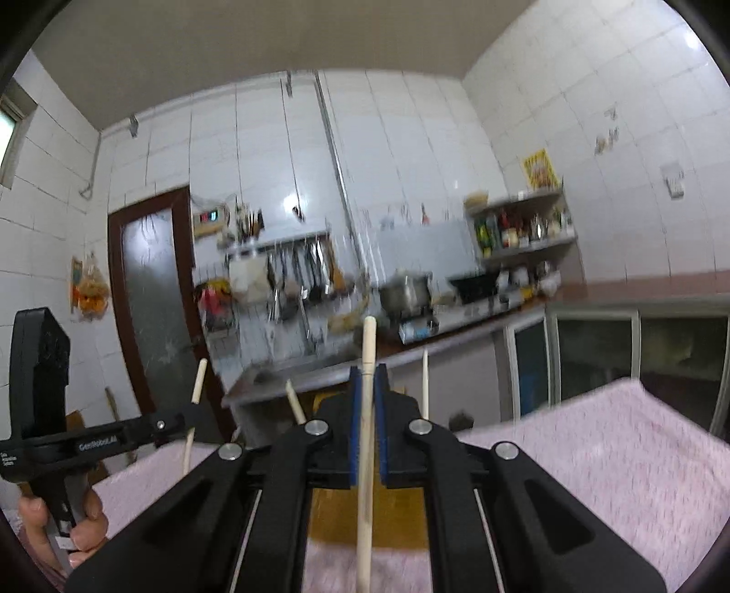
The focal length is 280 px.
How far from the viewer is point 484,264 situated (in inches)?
71.54

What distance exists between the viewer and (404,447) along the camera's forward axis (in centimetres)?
7.3

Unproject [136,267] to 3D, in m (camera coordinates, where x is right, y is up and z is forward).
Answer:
(-1.390, 0.198, 1.270)

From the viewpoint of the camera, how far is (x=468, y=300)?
55.42 inches

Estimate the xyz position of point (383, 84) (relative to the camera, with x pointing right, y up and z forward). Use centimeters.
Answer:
(13.0, 166.5, 170.8)

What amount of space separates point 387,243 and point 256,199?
82.1cm

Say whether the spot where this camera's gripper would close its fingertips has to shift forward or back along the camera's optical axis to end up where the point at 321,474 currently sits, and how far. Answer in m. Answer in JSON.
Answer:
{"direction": "back", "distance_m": 0.066}

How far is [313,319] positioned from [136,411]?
128.4 centimetres

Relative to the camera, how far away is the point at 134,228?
4.140 ft

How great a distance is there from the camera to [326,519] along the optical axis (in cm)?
22.1

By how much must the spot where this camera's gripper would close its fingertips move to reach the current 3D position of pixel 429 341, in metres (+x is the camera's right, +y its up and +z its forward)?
(0.247, -0.129, 0.948)

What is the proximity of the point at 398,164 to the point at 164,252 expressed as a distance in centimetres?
157.7

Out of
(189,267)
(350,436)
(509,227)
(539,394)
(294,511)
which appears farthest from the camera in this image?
(509,227)

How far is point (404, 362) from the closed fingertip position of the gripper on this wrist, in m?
0.963

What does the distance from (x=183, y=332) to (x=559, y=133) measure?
264.2 cm

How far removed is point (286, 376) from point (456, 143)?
196.1 cm

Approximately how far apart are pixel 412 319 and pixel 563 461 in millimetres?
955

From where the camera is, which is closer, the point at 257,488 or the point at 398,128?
the point at 257,488

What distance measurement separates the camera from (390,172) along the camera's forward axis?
1.683 m

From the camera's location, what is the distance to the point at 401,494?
0.196 meters

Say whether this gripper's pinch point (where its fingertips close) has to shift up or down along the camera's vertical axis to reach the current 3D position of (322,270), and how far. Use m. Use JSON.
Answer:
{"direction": "up", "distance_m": 0.189}

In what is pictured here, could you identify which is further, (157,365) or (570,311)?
(157,365)

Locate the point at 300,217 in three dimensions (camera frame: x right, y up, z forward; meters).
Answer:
(-0.372, 0.464, 1.519)

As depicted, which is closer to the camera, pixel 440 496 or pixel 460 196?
pixel 440 496

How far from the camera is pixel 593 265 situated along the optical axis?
1.354 m

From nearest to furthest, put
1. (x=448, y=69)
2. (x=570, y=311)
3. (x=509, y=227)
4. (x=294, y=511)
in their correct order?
(x=294, y=511), (x=570, y=311), (x=509, y=227), (x=448, y=69)

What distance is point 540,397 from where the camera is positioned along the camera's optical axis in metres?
1.243
